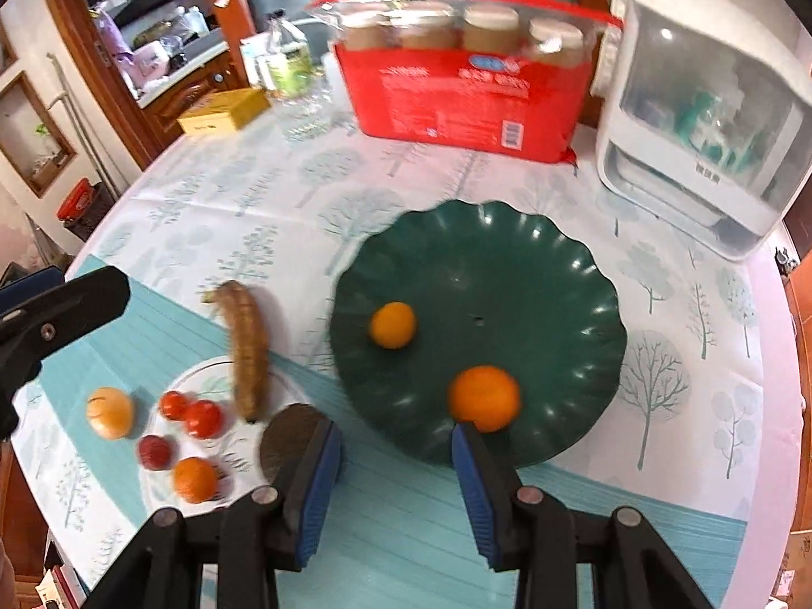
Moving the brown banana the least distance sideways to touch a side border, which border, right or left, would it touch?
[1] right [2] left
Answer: 2
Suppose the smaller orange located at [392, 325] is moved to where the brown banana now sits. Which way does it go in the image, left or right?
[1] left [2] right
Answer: 1
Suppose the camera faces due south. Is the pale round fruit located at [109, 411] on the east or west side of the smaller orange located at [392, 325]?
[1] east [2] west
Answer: 1
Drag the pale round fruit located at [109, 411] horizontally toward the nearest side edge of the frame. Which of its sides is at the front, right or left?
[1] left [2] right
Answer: 1
